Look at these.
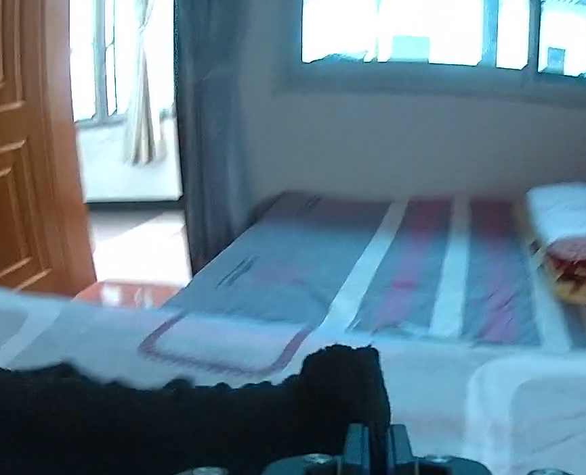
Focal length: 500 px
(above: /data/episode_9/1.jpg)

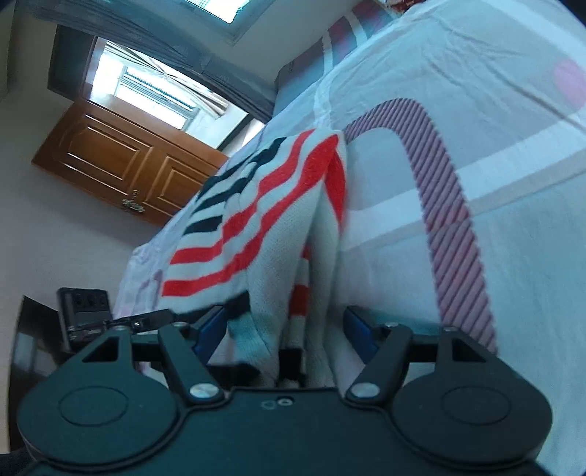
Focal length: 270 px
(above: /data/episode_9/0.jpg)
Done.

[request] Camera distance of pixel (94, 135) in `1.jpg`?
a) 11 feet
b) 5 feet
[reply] a)
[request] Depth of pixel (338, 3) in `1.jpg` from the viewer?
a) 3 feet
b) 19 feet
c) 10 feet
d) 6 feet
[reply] d)
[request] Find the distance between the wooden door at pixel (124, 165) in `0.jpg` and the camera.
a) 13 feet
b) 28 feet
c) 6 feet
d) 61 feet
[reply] c)
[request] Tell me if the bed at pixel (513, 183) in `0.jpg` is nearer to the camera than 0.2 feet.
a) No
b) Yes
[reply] a)
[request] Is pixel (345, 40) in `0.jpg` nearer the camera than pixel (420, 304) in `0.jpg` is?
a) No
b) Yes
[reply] a)
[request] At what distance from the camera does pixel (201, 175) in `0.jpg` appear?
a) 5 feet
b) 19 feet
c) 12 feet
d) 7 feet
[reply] d)
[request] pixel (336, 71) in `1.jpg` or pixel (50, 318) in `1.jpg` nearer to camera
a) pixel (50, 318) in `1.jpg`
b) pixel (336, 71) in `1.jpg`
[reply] a)
